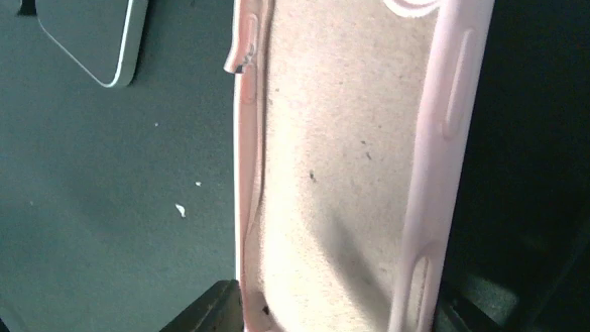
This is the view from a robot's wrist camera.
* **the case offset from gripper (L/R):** 0.3 centimetres right.
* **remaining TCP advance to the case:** 2.5 centimetres.
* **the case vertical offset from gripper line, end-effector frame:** 3.1 centimetres up.
